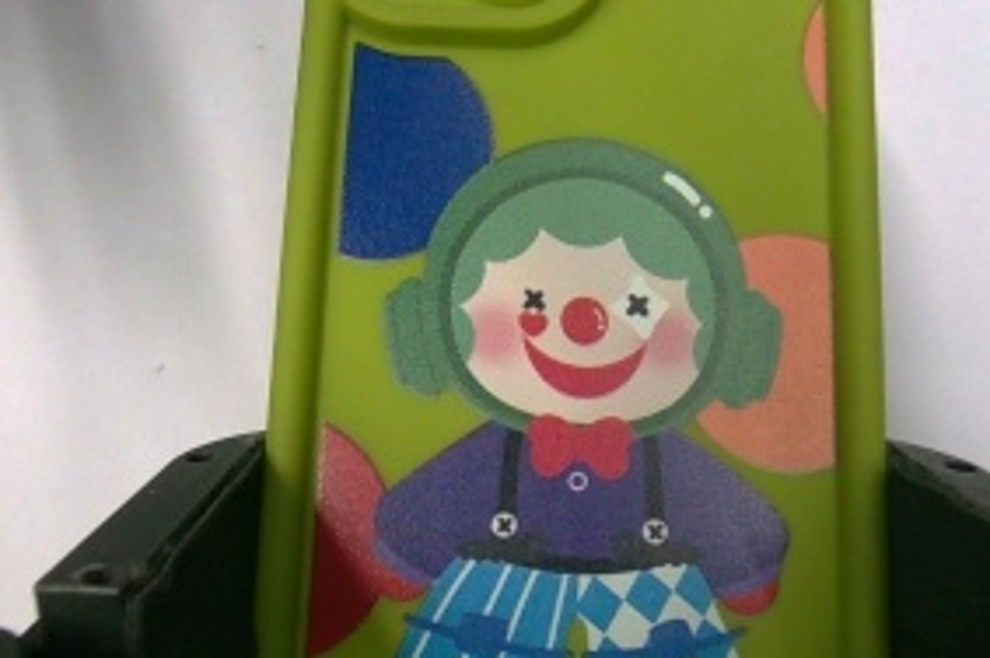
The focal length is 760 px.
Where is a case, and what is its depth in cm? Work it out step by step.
Pixel: (589, 435)
Edge pixels: (271, 420), (879, 420)
Span in pixels = 879 − 271 = 608 px
True span ≈ 6.5 cm
Depth = focal length × true span ÷ span in pixels = 760 × 6.5 ÷ 608 = 8.1 cm
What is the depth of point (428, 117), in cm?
8.8
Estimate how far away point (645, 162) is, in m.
0.087
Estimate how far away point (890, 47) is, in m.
0.164
